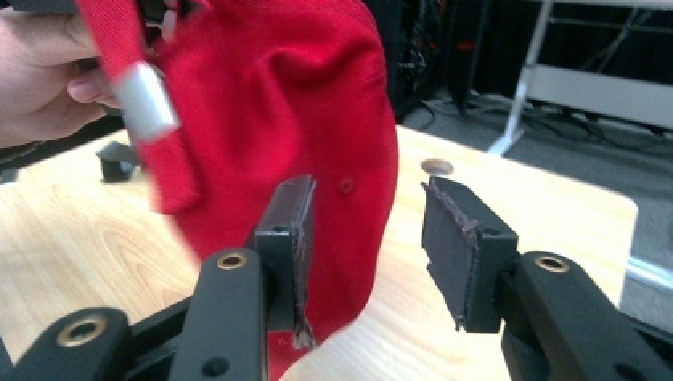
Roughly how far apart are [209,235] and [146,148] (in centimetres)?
4.0

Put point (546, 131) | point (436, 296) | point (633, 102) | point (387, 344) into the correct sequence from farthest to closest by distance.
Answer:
point (546, 131)
point (633, 102)
point (436, 296)
point (387, 344)

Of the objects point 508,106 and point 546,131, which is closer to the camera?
point 546,131

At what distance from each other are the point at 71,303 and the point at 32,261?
0.10 metres

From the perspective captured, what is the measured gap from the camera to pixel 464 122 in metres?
1.97

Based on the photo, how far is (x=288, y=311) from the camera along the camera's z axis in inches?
2.99

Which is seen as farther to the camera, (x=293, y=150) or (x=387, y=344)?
(x=387, y=344)

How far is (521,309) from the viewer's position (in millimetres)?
66

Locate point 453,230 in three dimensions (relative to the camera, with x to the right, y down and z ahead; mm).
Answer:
(28, 10, 83)

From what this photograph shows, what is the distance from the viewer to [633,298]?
3.355 feet

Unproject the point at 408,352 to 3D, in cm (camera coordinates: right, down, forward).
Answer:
(6.4, 14.3, 30.8)

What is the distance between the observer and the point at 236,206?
0.13 meters

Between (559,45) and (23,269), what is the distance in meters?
2.11

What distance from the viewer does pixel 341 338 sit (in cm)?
32.1

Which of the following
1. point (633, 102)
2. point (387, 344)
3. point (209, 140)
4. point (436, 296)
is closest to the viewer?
point (209, 140)

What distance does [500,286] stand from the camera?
73 millimetres

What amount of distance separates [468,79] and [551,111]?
654 millimetres

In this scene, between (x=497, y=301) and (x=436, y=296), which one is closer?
(x=497, y=301)

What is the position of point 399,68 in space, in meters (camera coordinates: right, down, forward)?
(0.330, -0.643, 1.835)

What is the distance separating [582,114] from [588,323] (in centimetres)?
229.9

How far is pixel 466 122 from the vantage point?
1.97 m

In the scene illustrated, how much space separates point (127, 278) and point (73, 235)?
127 mm

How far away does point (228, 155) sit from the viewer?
0.14 m
